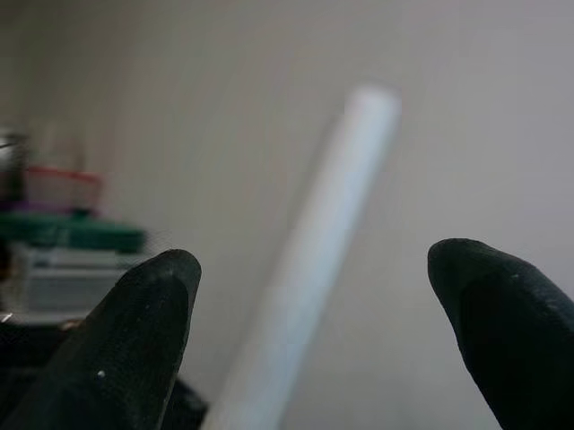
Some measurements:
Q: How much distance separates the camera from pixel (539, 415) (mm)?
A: 61 mm.
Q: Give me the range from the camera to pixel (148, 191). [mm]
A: 939 mm.
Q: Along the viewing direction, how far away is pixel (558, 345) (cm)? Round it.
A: 6 cm.
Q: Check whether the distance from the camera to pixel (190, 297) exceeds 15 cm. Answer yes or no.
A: No.
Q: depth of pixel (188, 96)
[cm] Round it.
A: 90 cm.
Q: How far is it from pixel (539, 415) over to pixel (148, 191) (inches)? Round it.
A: 38 in.
